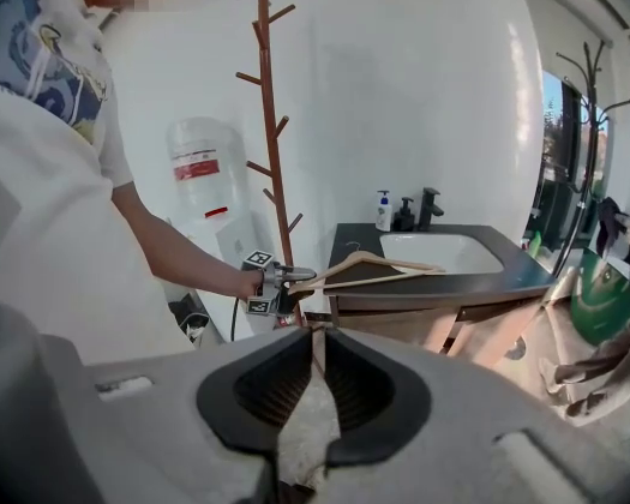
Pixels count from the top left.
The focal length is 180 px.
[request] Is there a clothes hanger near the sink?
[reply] Yes, a wooden hanger is lying partly over the counter by the sink.
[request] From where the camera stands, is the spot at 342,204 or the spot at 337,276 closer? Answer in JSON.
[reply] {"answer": "spot at 337,276"}
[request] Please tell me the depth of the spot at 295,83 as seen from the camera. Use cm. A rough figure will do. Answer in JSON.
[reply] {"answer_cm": 58}
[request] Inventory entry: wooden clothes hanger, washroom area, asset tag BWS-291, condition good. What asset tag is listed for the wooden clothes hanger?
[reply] BWS-291
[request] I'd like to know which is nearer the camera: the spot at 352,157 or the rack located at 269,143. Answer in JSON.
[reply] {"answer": "rack located at 269,143"}
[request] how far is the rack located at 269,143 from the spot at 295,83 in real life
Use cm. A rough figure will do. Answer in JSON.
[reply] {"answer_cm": 39}
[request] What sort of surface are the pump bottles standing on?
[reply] A dark countertop around a white sink
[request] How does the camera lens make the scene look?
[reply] Wide-angle and curved, like a fisheye view
